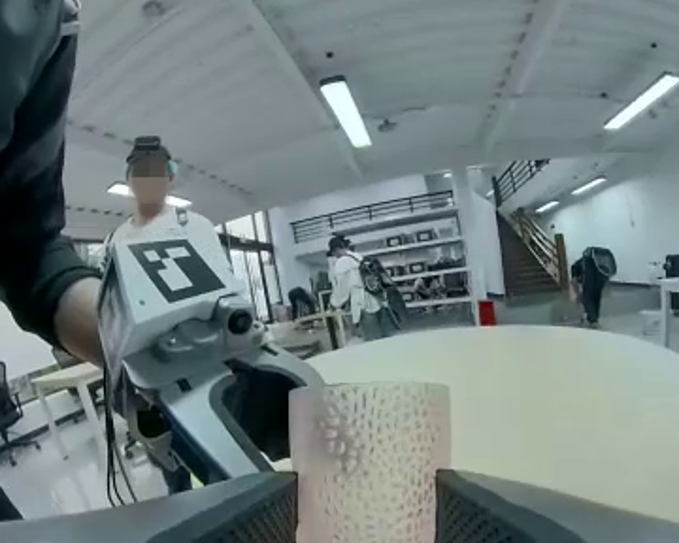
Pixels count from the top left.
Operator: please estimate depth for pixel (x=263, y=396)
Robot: 18.9 centimetres
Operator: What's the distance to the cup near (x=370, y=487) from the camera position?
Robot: 8.7 centimetres
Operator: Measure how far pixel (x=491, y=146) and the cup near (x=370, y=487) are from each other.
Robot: 462.0 centimetres
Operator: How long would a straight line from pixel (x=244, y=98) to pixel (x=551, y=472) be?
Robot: 324.9 centimetres
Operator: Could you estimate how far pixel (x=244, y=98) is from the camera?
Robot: 260.0 centimetres
